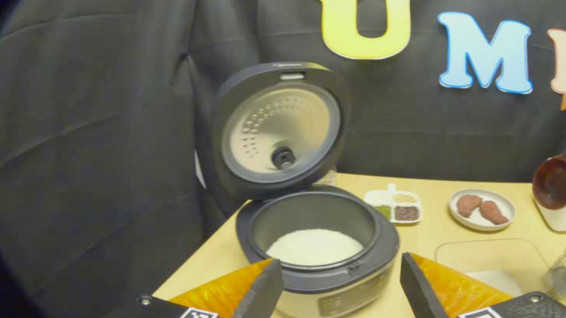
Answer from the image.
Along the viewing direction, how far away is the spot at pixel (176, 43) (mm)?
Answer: That's 839 millimetres.
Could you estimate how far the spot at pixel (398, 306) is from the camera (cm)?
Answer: The depth is 35.0 centimetres.
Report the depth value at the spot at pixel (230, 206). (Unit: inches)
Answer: 47.6 inches, roughly.
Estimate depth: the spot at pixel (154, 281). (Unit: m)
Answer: Around 0.812 metres.
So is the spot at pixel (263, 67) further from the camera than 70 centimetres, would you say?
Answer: no
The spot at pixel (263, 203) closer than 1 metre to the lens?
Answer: yes
